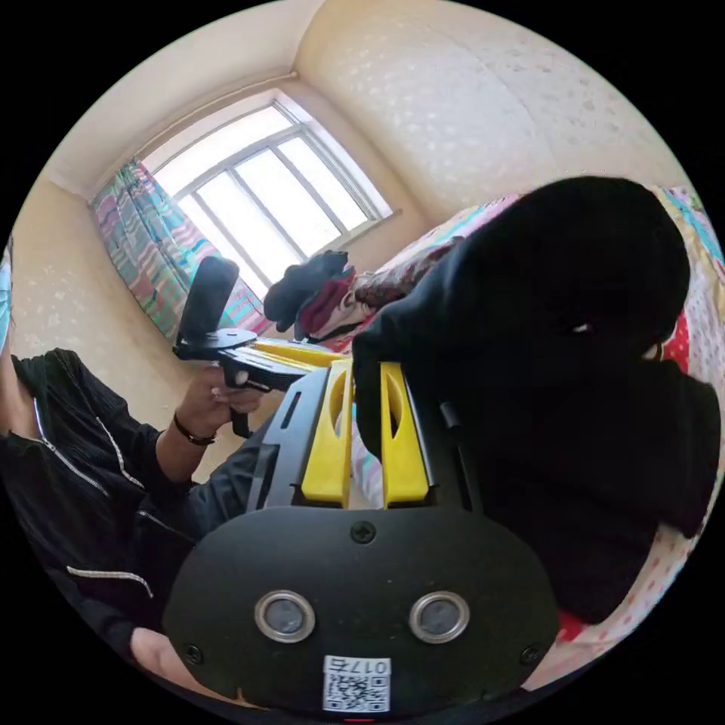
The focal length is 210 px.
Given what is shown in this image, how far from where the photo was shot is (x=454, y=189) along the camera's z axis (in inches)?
56.04

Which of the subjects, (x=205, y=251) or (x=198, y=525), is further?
(x=205, y=251)

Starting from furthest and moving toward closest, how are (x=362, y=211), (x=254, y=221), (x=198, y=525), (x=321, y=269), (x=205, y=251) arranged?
(x=362, y=211) → (x=254, y=221) → (x=205, y=251) → (x=321, y=269) → (x=198, y=525)

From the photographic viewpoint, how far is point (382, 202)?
5.931 feet

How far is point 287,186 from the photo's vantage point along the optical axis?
160.5 cm

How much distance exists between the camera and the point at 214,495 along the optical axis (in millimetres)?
380

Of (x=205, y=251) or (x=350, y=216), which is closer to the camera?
(x=205, y=251)

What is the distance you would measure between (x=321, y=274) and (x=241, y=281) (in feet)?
3.706

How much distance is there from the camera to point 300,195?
5.530ft

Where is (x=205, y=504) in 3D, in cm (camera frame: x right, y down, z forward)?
(-36.1, 31.0, 34.6)

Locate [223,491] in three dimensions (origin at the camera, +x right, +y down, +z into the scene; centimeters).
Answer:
(-33.0, 29.0, 39.3)

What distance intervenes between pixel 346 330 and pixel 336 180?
214.3cm

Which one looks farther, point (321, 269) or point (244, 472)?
point (321, 269)

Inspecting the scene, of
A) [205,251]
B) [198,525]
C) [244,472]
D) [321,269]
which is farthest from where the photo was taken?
[205,251]

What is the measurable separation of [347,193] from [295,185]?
583mm

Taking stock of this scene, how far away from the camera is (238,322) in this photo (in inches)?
57.83

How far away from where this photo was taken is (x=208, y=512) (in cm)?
33.1

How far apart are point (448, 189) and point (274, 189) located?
1.711 meters

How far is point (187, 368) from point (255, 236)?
136.4 centimetres

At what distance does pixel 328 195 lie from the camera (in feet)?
5.933

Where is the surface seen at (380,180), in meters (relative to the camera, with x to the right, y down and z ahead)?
(0.194, -1.986, 1.682)

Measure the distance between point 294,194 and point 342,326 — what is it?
1.889 metres

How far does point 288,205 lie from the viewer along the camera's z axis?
1.675 metres
